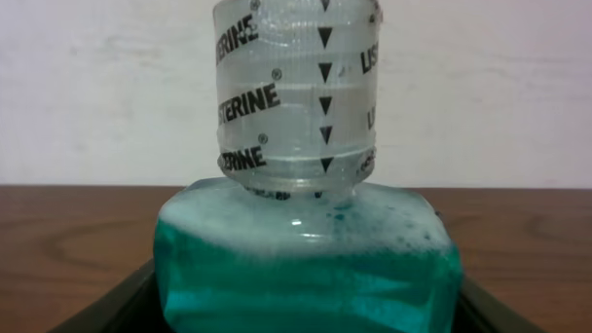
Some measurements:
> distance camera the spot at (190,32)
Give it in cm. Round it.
Depth: 30 cm.
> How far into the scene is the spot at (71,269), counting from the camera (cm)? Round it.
Close to 24 cm.
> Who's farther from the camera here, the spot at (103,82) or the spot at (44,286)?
That would be the spot at (103,82).
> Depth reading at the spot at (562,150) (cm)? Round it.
The camera is 39 cm from the spot at (562,150).
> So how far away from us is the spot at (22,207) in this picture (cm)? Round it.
It's roughly 31 cm from the lens.
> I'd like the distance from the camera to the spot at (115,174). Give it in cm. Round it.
Close to 34 cm.
